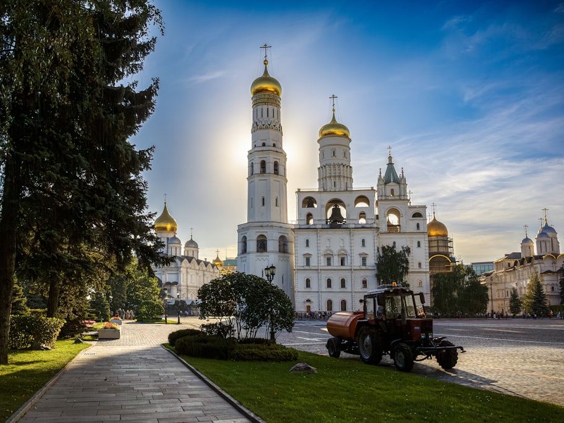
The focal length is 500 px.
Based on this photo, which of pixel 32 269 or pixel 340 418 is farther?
pixel 32 269

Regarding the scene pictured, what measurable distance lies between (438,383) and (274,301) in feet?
23.0

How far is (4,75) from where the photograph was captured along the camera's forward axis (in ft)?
30.7

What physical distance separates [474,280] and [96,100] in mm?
62326

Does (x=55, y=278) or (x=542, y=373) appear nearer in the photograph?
(x=542, y=373)

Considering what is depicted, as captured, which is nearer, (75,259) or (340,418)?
(340,418)

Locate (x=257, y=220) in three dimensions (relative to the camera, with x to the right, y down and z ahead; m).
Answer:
(-3.12, 1.12, 65.24)

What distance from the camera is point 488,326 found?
40401mm

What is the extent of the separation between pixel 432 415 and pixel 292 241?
197 feet

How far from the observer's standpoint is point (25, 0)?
877 cm

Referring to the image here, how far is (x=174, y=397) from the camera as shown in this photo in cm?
968

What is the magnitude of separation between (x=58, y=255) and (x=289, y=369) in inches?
320

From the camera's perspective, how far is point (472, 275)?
6941cm

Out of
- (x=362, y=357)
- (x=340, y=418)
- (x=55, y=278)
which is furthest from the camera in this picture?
(x=55, y=278)

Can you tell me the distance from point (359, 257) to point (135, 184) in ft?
169

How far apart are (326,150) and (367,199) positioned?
10181 mm

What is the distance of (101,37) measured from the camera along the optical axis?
14.9m

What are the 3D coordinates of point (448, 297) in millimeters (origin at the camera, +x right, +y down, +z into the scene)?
(21631, 11133, 64797)

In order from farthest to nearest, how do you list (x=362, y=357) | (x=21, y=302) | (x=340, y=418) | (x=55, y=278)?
(x=21, y=302)
(x=55, y=278)
(x=362, y=357)
(x=340, y=418)

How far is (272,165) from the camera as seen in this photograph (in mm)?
65778

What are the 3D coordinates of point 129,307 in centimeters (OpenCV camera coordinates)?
(-1943, 1228, 6431)

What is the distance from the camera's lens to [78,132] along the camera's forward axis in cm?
1412

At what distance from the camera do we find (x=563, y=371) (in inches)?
525
